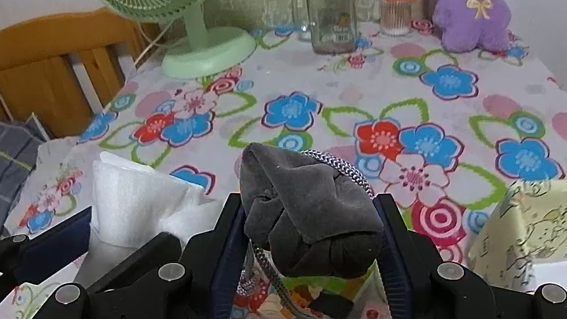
Pushed sideways the long way to the frame's border, which border does the yellow patterned box at 544,232 hit, left or right?

Left.

To centre the yellow patterned box at 544,232 in the photo, should the camera be panned left or right?

Right.

